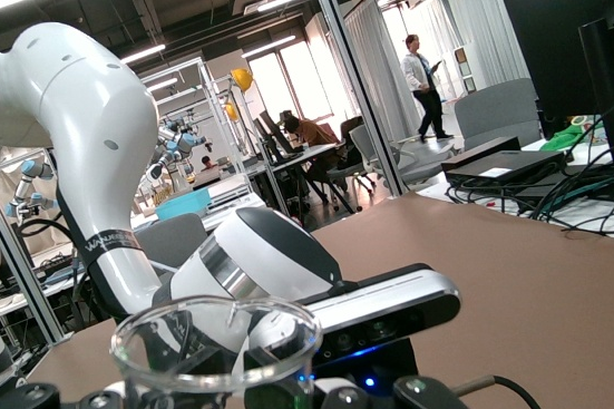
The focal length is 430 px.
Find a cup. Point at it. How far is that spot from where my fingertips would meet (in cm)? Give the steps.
Where the fingertips would meet: at (237, 354), depth ≈ 16.4 cm
Cup: at (230, 351), depth ≈ 14.2 cm
Forward = object depth − fingertip depth = 14.2 − 16.4 = -2.2 cm
Right of the fingertips ≈ -0.1 cm
Down from the fingertips ≈ -0.9 cm
Distance = √(forward² + right² + down²) = √((-2.2)² + (-0.1)² + (-0.9)²) = 2.4 cm
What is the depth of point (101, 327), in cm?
129.3
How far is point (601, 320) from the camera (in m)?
0.517
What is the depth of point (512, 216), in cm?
90.5
